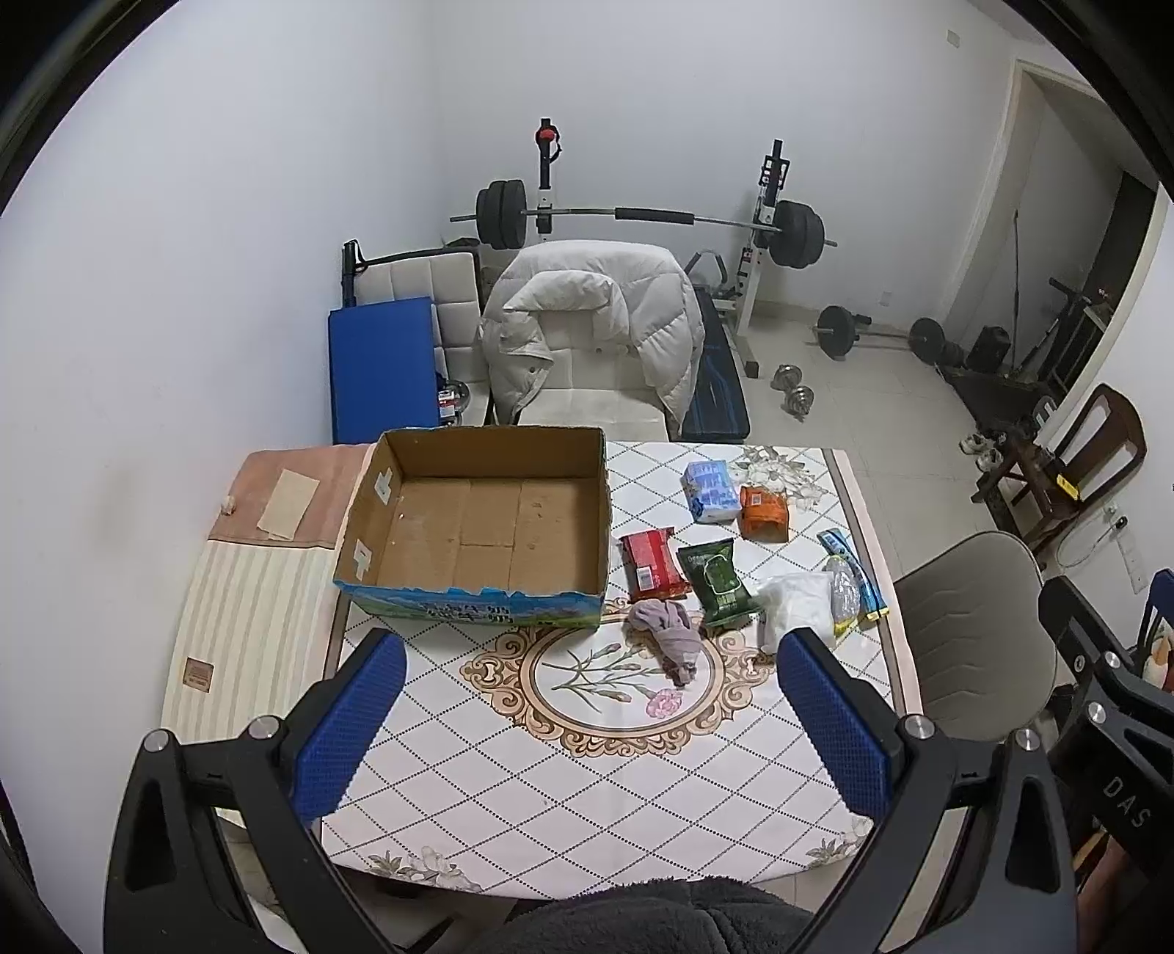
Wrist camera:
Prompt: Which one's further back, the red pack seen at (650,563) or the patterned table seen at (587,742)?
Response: the red pack

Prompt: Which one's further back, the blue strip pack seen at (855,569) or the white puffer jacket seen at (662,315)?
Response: the white puffer jacket

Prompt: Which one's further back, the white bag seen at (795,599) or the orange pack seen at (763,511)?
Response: the orange pack

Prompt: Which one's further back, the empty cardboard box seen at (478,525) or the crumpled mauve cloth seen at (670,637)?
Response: the empty cardboard box

